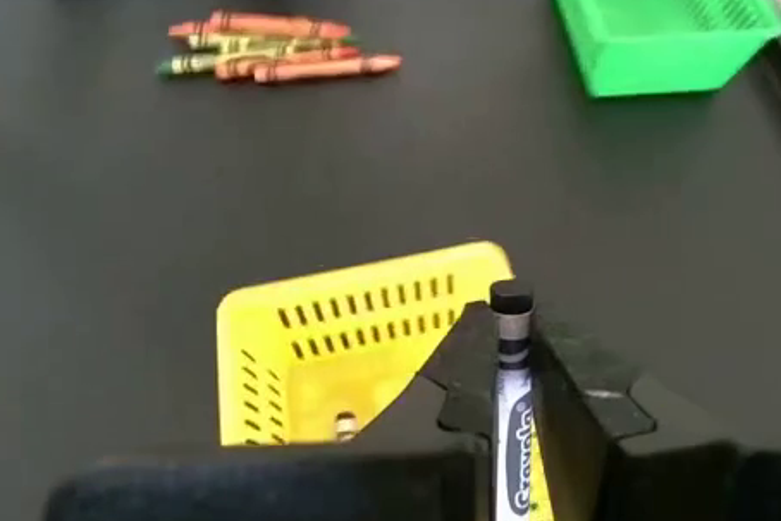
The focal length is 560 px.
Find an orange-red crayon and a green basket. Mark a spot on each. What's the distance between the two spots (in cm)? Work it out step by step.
Orange-red crayon: pixel (241, 23), depth: about 37.5 cm
Green basket: pixel (673, 16), depth: about 40.5 cm
Offset across the image: about 30.4 cm
Depth offset = 40.5 - 37.5 = 3.0 cm
Total distance = sqrt(offset across the image^2 + depth offset^2) = sqrt(30.4^2 + 3.0^2) = 30.5 cm
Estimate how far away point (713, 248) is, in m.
0.30
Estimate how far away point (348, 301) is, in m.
0.23
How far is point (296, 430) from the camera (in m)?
0.24
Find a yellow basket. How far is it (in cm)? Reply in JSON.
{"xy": [329, 337], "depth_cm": 24.9}
